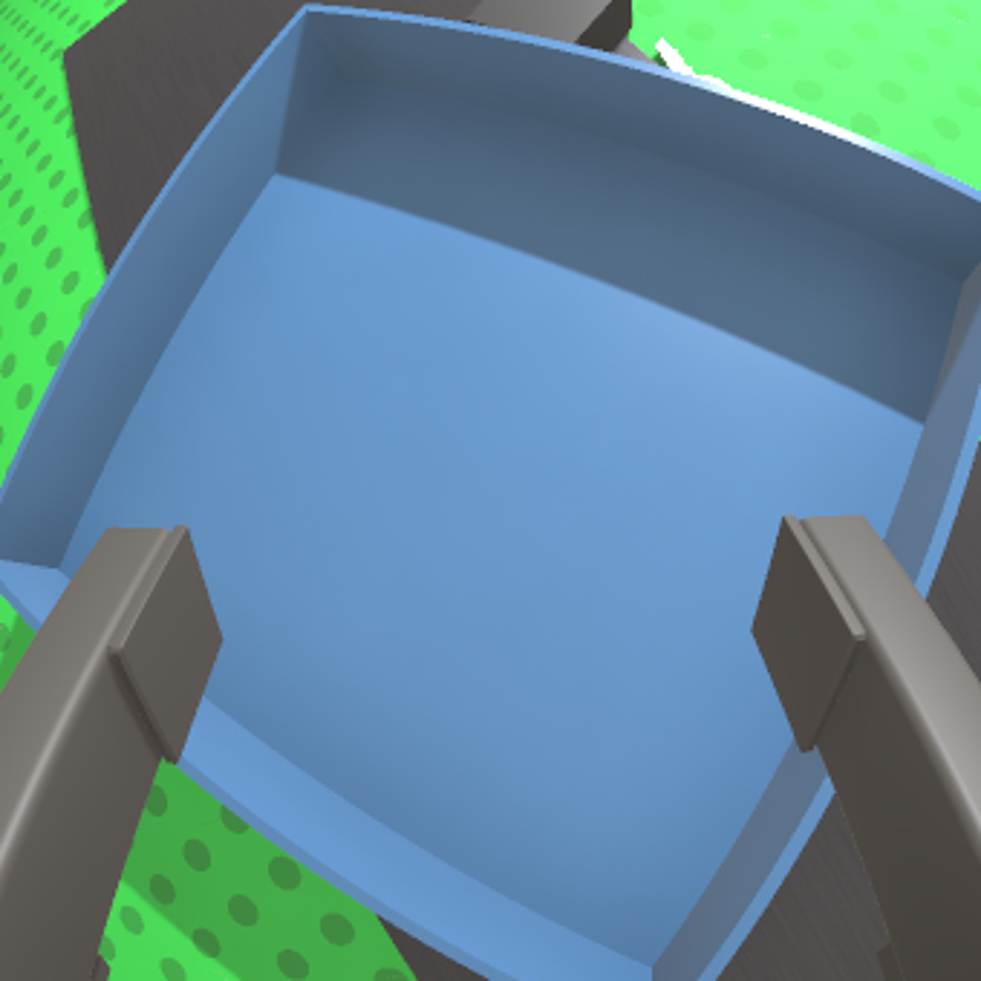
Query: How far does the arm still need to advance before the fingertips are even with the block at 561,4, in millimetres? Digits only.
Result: 197
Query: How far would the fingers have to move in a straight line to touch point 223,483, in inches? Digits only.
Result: 6.1
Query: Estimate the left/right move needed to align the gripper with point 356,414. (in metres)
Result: left: 0.040
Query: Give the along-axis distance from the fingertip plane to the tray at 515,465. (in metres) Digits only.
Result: 0.101
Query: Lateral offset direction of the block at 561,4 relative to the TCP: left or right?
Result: right
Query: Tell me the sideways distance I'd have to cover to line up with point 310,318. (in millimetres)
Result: left: 58
